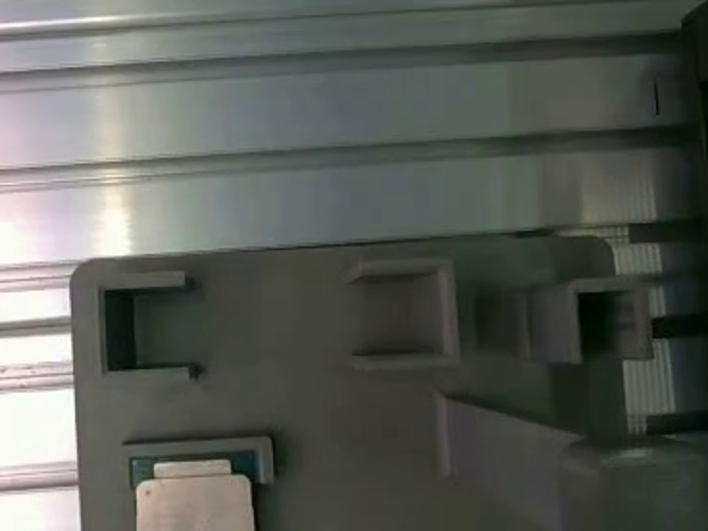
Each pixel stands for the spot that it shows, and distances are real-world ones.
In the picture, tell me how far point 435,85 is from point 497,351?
0.363ft

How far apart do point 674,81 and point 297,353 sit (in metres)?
0.19

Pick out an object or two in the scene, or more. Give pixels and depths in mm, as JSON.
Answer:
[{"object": "cpu", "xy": [197, 526], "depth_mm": 272}]

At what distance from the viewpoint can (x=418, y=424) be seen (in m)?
0.30

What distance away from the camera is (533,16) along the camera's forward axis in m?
0.33

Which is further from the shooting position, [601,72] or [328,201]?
[601,72]

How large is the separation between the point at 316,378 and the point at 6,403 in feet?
0.40

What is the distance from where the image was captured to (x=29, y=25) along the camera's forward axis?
29.7 centimetres

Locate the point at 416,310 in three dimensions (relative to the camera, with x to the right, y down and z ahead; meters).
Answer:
(0.023, 0.018, 0.301)

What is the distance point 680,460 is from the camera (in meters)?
0.17

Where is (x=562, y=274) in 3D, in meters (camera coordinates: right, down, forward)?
(0.083, 0.004, 0.318)

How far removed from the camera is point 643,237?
1.084 ft

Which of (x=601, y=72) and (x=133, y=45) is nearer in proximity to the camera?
(x=133, y=45)

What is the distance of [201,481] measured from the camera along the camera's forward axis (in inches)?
10.79

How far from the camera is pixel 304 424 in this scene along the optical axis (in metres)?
0.30

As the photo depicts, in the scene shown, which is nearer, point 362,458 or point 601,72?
point 362,458

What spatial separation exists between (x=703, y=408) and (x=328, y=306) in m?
0.16

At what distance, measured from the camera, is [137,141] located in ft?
0.98
